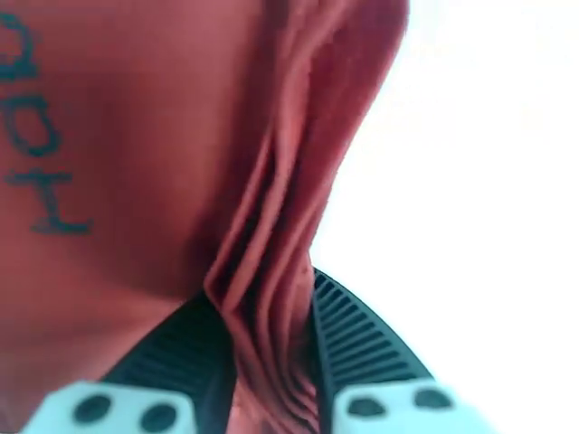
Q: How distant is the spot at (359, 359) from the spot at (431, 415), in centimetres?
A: ~2.1 cm
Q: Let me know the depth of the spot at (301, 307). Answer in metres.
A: ~0.113 m
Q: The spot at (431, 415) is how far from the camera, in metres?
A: ~0.072 m
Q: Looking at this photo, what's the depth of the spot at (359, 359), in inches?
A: ~3.6 in
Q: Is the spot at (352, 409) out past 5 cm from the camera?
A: yes
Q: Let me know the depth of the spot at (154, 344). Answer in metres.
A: ~0.094 m
